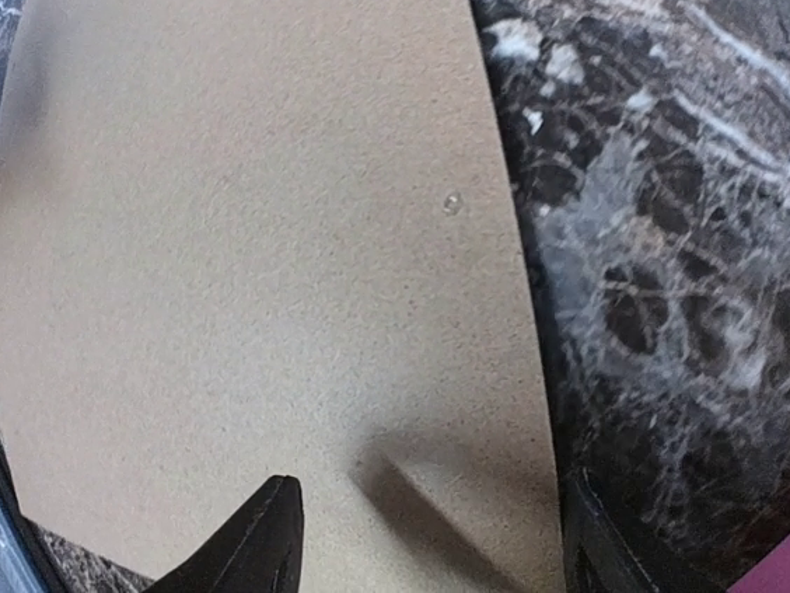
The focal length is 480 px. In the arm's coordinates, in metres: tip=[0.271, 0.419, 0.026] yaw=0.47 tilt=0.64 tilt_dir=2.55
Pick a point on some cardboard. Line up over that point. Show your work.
Cardboard: at (261, 276)
Spot straight below the gripper: (448, 484)
Gap right in the image ≈ -0.053 m
Gap up in the image ≈ 0.050 m
Image right, in the arm's axes = (cos(yaw), sin(yaw)) = (cos(0.47), sin(0.47)) = (0.892, 0.453)
Image up, in the arm's axes = (-sin(yaw), cos(yaw)) = (-0.453, 0.892)
Move = gap right × image right + gap up × image up = -0.053 × (0.892, 0.453) + 0.050 × (-0.453, 0.892) = (-0.070, 0.021) m
Goal = tip + move = (0.271, 0.419) + (-0.070, 0.021) = (0.201, 0.440) m
Distance to move = √((-0.070)² + 0.021²) = 0.073 m
Already lined up (within 0.02 m)? 0.073 ≥ 0.02, so no
